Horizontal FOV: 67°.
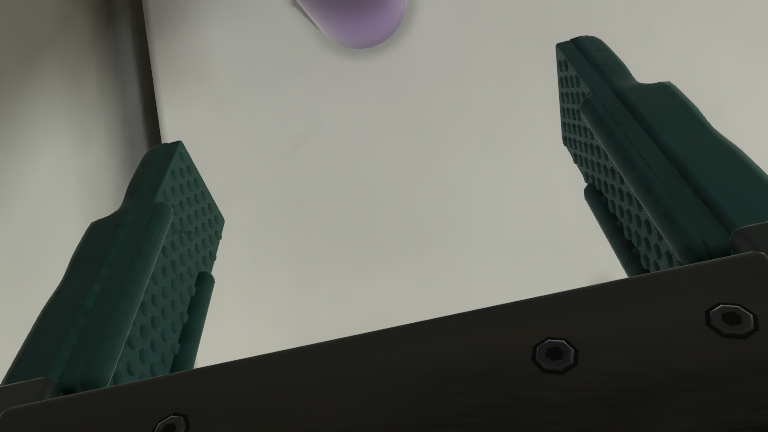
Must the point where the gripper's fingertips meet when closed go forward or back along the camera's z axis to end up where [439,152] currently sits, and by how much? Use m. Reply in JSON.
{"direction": "forward", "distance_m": 0.114}

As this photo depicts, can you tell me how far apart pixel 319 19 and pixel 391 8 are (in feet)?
0.097

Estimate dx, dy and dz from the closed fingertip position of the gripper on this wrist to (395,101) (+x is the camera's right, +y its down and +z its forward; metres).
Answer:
(0.007, -0.032, 0.115)

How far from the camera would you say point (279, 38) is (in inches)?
10.63

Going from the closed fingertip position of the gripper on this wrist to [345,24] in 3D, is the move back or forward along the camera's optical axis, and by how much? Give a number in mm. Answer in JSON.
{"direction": "forward", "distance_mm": 69}

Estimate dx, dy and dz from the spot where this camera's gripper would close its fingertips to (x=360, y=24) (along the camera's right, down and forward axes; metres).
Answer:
(-0.007, -0.054, 0.072)

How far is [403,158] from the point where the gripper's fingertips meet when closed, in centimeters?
11.7

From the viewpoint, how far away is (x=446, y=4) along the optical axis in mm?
262

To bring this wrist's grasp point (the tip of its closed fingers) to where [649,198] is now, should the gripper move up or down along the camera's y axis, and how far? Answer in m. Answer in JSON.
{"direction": "down", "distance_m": 0.017}

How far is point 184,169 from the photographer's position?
0.475 feet

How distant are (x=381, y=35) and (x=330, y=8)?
0.181ft

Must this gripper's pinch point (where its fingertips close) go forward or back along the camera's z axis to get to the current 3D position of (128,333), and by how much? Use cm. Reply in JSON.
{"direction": "back", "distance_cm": 4.8}

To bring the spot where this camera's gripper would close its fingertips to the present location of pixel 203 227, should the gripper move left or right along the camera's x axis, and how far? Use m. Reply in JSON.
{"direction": "left", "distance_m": 0.044}

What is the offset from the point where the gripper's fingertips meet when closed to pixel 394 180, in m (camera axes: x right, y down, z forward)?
(0.007, 0.004, 0.117)

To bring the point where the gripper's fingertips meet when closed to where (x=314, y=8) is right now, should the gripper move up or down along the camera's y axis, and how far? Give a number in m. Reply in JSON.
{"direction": "up", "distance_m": 0.053}

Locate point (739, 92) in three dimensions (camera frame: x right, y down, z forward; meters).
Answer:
(0.154, -0.054, 0.252)

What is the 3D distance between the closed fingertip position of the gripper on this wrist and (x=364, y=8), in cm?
7.7

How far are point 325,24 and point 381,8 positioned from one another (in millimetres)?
24

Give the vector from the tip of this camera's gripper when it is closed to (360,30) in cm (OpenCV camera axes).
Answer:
(-0.7, -5.4, 8.0)

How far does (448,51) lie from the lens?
0.863 ft
